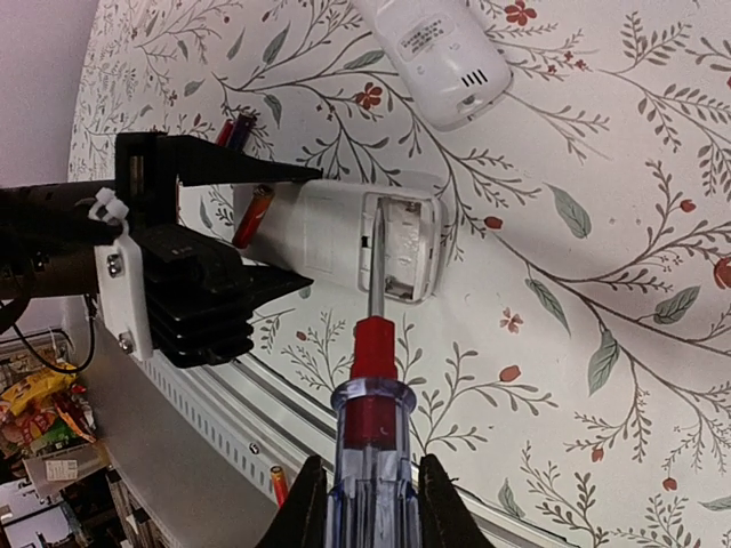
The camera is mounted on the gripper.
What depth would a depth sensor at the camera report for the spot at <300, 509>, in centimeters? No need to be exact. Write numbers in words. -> seven centimetres
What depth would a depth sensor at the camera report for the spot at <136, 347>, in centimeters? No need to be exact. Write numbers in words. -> ten centimetres
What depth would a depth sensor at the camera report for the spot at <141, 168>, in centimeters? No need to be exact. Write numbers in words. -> fourteen centimetres
